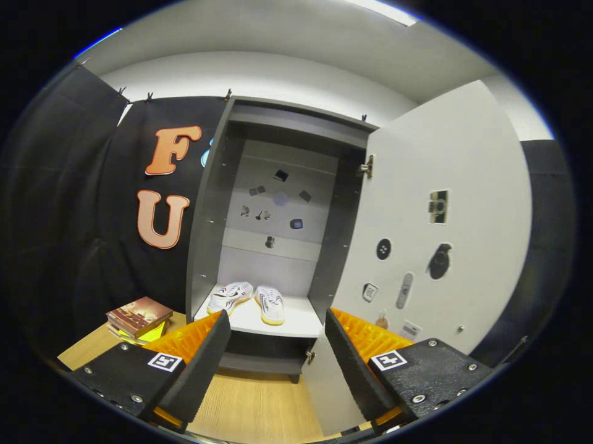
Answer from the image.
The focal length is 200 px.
Please give distance of the small stickers located at (306, 197) from the surface at (383, 121). Answer in inches.
32.5

From where this photo was taken, how far away is the small stickers located at (306, 197) in inches?
28.4

Is the surface at (231, 87) less than 14 inches from the camera?
No

Check whether the distance from the camera to the surface at (383, 121) exceeds 27 inches.
Yes

Along the viewing direction, how far away is the surface at (123, 208) in inches?
29.1

Taking depth into account, what's the distance between the surface at (112, 225) and the surface at (146, 262) in inches?
11.9

Depth estimate for the surface at (112, 225), please. Answer in inches.
28.1

Determine whether the surface at (139, 170) is positioned at a distance of less than 20 inches from the camera.
No

